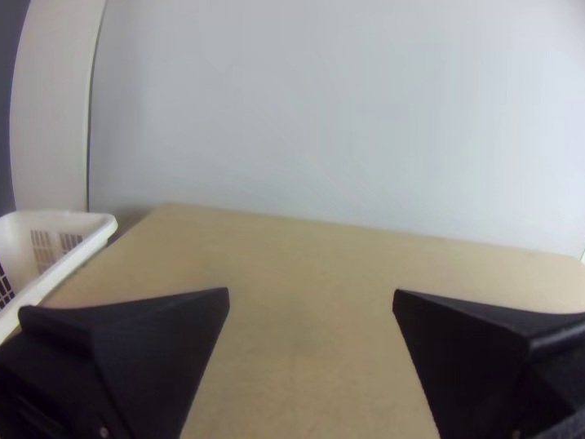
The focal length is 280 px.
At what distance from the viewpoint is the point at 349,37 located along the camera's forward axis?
20.47 inches

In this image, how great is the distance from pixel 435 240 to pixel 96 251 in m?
0.60

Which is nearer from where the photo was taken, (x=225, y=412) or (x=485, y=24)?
(x=225, y=412)

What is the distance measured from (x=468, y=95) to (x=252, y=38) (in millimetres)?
532

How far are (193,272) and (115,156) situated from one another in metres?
0.53

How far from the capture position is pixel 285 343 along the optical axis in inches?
9.70

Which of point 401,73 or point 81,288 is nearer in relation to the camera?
point 81,288

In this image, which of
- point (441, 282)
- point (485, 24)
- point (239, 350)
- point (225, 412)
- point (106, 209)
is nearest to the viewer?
point (225, 412)

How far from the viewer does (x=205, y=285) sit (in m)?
0.32

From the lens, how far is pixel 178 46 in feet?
1.77

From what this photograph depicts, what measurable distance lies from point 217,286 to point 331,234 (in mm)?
237

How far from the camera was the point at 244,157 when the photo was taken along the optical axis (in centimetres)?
63.4

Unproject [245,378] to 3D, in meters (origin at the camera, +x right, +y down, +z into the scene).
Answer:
(-0.041, 0.130, 0.203)

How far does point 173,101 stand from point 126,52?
0.22 metres

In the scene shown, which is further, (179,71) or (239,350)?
(179,71)

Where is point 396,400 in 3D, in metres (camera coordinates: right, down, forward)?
(0.085, 0.152, 0.189)

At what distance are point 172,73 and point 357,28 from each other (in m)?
0.44

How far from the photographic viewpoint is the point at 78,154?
650mm

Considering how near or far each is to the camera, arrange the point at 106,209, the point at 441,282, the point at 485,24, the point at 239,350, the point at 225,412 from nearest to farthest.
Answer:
the point at 225,412 < the point at 239,350 < the point at 441,282 < the point at 485,24 < the point at 106,209

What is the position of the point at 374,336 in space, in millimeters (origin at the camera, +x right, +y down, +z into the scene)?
(83, 120, 263)

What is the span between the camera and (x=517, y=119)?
0.56m

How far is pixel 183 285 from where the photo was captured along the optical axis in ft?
1.01

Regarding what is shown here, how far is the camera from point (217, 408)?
17.1cm
